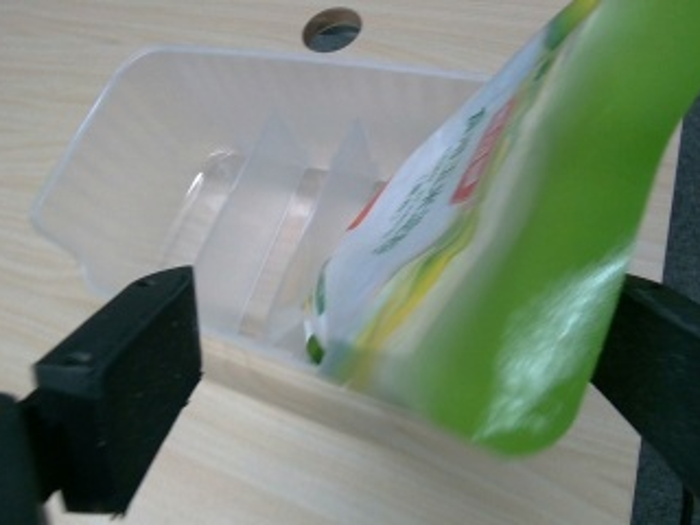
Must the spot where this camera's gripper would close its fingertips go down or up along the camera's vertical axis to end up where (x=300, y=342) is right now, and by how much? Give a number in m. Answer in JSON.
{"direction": "down", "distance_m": 0.041}

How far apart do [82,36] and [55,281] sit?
26.0cm

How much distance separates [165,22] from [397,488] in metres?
0.43

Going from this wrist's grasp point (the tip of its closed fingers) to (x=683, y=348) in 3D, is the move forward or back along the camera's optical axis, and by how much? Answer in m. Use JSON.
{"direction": "back", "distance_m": 0.040}

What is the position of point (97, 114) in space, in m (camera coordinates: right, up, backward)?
(-0.143, 0.084, -0.267)

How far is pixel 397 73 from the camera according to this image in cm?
22.8

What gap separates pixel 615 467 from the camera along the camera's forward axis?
223 mm

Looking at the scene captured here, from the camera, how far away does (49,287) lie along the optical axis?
34.3 centimetres

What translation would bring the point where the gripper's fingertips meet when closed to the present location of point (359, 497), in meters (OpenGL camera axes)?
(-0.003, -0.114, -0.130)

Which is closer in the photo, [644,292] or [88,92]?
[644,292]

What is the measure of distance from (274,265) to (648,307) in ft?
0.82

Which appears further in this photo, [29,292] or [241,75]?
[29,292]

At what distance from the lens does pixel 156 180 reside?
317mm

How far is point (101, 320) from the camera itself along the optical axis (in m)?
0.07

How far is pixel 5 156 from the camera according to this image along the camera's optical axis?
41.1 centimetres

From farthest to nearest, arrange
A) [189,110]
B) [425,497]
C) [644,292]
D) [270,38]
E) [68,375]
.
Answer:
[270,38] → [189,110] → [425,497] → [644,292] → [68,375]

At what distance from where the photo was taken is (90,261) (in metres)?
0.28

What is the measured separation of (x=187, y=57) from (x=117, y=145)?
0.07 metres

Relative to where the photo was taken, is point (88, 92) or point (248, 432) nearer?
point (248, 432)

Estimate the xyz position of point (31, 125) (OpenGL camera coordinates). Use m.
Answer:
(-0.284, 0.122, -0.419)

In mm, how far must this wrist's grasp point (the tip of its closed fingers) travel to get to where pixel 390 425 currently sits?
163

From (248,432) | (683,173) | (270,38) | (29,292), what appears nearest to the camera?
(248,432)

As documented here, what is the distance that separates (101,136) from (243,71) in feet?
0.30

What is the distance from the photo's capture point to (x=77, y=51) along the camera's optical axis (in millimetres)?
446

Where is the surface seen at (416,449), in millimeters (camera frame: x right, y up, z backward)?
(34, -97, -246)

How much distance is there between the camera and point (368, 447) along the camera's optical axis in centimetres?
25.1

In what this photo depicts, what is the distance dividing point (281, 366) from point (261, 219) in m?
0.10
